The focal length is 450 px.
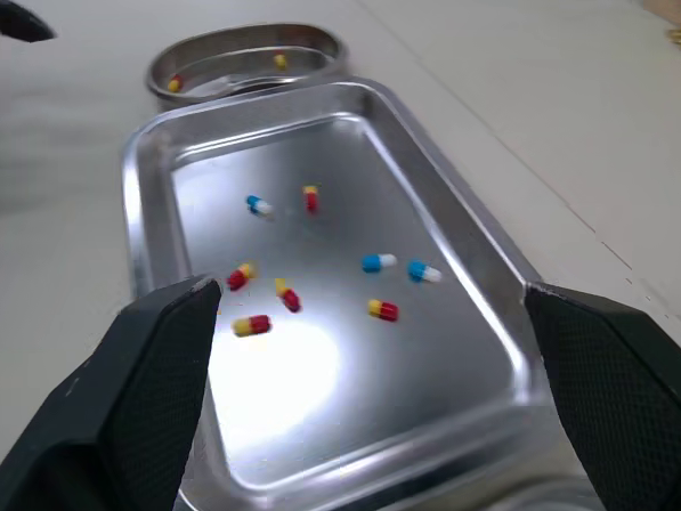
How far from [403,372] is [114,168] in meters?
0.269

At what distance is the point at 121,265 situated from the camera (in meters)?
0.284

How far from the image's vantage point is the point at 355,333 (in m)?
0.248

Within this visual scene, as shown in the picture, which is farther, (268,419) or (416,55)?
(416,55)

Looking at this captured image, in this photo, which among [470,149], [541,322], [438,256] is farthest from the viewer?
[470,149]

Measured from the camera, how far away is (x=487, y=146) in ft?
1.132

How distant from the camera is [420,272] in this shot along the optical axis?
0.883 ft

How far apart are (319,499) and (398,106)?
10.83 inches

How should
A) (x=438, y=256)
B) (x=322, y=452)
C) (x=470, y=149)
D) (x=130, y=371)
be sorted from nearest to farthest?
(x=130, y=371) → (x=322, y=452) → (x=438, y=256) → (x=470, y=149)

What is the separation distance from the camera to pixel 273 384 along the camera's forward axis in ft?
0.757

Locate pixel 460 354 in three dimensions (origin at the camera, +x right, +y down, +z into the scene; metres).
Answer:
(0.064, 0.053, 0.239)

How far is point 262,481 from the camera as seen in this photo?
201mm

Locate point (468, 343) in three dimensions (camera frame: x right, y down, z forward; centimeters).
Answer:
(7.0, 4.8, 24.2)

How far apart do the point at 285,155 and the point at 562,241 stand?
206 mm

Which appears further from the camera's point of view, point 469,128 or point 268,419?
point 469,128

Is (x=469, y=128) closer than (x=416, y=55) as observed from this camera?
Yes

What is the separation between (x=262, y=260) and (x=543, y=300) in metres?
0.209

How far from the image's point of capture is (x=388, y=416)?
219 millimetres

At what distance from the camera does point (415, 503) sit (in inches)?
6.86

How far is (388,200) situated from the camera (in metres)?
0.312

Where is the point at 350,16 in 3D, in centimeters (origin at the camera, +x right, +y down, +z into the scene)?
(1.1, -26.4, 49.3)

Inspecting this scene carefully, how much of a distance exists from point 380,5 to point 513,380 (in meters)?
0.450

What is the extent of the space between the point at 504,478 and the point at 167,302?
0.566 ft
